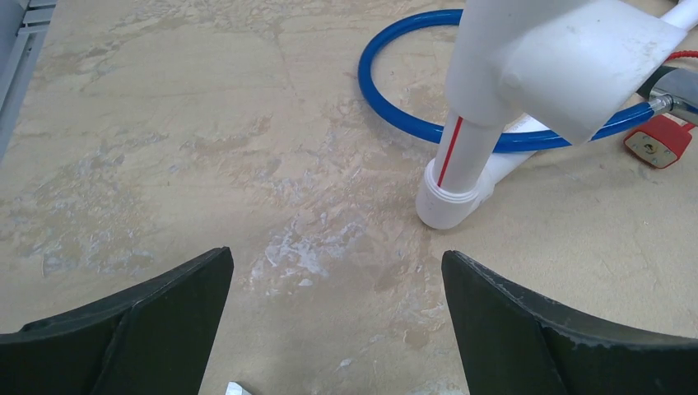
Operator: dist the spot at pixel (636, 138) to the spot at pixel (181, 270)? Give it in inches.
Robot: Close to 12.1 inches.
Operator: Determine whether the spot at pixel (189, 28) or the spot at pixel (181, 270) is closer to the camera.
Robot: Going with the spot at pixel (181, 270).
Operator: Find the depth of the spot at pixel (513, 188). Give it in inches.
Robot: I'd estimate 10.0 inches.
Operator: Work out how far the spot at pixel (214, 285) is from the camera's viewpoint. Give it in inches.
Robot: I'd say 5.1 inches.
